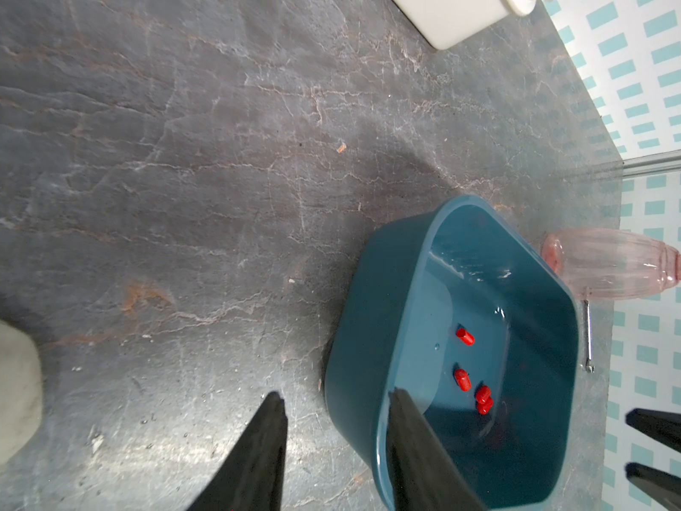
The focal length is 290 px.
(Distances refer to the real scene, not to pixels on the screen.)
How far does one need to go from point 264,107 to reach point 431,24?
162mm

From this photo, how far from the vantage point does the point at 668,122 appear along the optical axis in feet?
1.852

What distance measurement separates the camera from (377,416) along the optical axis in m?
0.126

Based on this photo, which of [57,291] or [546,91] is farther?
[546,91]

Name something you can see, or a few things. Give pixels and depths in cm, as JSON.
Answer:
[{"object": "small metal wrench", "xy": [589, 336], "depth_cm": 49.7}, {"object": "pink spray bottle", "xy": [609, 267], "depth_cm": 34.0}]

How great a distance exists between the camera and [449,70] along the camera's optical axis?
261 millimetres

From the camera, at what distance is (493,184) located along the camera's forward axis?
31.0 cm

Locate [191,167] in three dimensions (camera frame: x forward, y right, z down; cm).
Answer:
(13.7, -7.3, -4.1)

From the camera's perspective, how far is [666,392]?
573 millimetres

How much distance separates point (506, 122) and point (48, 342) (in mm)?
411

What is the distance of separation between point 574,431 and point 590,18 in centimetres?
58.9

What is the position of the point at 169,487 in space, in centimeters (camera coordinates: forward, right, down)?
(13.4, -8.1, 10.2)

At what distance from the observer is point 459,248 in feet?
0.767

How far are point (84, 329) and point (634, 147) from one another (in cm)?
95.4

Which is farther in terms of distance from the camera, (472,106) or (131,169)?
(472,106)

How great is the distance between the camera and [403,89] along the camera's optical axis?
8.87 inches

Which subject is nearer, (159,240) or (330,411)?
(159,240)

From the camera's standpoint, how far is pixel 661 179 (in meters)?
0.653
